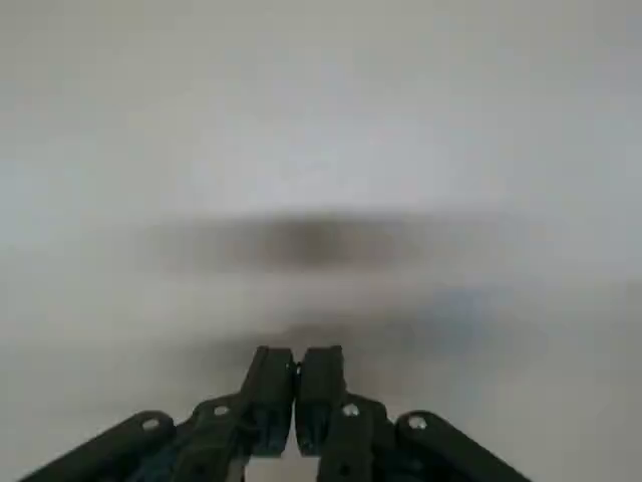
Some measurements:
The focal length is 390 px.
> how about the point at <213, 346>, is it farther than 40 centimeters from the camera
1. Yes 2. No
2.
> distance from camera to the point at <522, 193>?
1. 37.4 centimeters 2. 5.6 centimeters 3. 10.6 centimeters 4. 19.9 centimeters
4.
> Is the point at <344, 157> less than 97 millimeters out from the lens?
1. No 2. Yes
1.
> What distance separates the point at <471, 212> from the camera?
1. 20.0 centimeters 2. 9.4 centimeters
1.
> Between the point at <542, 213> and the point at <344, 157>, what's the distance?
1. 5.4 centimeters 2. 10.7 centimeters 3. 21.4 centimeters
2.
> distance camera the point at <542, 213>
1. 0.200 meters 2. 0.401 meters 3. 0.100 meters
1.
